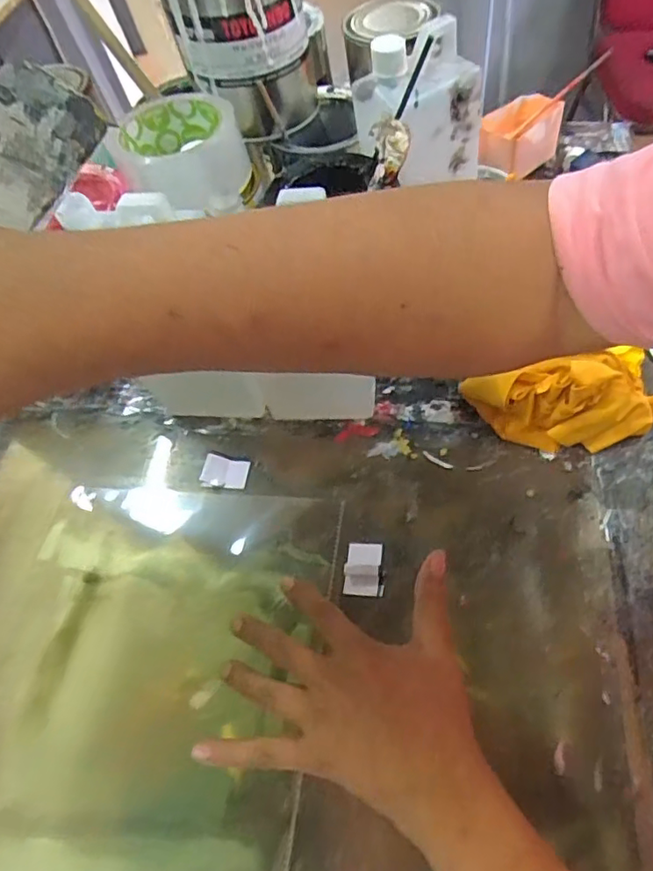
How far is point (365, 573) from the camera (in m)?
0.433
